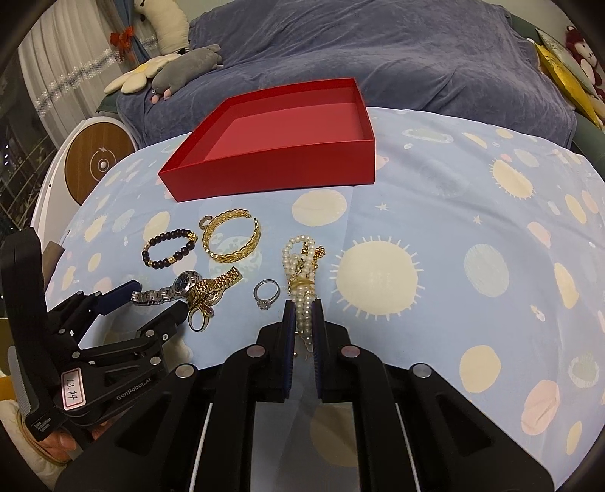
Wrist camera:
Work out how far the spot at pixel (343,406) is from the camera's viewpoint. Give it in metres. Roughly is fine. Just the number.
0.11
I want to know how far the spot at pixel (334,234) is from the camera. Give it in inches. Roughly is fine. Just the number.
8
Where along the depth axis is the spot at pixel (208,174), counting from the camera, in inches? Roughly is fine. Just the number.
9
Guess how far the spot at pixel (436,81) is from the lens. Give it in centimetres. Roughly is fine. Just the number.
54
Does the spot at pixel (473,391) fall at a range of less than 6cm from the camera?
no
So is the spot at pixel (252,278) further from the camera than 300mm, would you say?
no
